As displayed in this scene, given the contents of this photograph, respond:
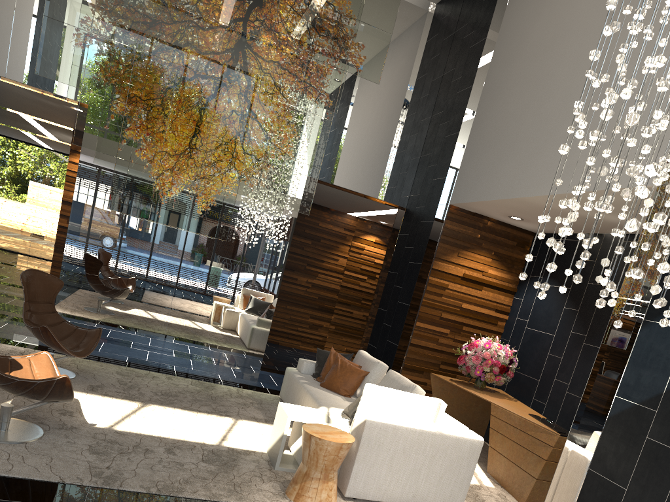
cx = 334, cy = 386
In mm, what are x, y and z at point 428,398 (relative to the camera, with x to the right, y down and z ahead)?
(750, 97, 4539)

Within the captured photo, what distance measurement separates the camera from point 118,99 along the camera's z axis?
20.0 feet

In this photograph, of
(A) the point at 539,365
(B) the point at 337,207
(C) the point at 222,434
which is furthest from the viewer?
(B) the point at 337,207

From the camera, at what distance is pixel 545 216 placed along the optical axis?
272 centimetres

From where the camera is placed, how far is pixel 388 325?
8.05m

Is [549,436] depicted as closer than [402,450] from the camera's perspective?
No

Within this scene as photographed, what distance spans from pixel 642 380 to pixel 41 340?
4.92 meters

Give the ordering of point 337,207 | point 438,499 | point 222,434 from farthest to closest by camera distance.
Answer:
point 337,207, point 222,434, point 438,499

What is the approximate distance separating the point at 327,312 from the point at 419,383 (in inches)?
170

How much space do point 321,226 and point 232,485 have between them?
25.8 ft

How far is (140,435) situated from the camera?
14.7 ft

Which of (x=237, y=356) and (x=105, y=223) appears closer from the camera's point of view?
(x=105, y=223)

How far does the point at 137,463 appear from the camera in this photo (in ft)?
12.9

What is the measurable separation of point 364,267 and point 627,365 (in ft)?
25.7

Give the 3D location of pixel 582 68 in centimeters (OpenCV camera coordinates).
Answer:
(221, -283, 503)

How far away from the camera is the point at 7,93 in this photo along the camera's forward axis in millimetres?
7567

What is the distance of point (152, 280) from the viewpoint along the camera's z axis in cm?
754

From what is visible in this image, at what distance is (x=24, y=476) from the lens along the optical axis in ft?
11.0

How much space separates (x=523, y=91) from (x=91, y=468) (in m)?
5.52

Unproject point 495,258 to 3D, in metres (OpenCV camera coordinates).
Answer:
(2.08, -1.66, 7.31)

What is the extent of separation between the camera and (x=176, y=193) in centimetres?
650

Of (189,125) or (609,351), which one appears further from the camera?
(189,125)

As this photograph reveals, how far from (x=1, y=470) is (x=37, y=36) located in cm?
573
